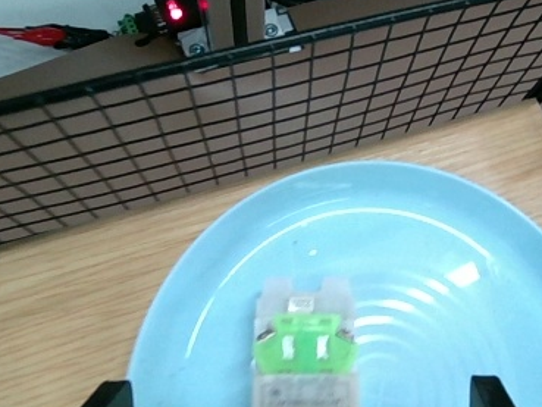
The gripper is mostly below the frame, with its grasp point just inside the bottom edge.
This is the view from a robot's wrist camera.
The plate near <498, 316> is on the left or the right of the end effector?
Right.
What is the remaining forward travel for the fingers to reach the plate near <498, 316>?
2.6 inches.
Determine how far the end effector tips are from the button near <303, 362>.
1.5 inches.
